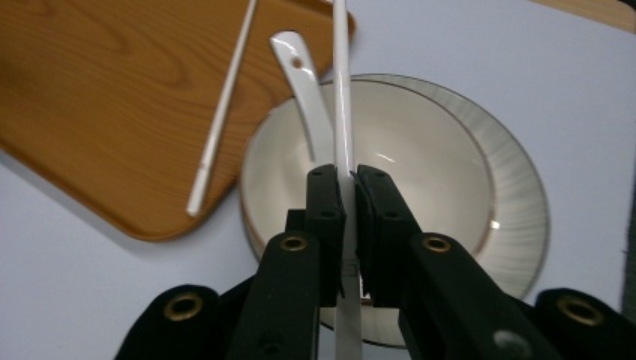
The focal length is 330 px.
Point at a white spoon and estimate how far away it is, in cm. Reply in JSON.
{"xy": [303, 83], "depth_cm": 16.7}
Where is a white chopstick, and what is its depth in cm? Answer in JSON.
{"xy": [342, 113], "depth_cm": 11.7}
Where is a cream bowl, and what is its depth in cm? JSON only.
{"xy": [419, 164], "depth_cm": 18.6}
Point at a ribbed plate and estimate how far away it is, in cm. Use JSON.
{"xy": [518, 218], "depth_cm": 18.8}
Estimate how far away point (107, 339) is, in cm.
17.8
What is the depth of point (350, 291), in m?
0.089
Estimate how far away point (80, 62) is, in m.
0.279
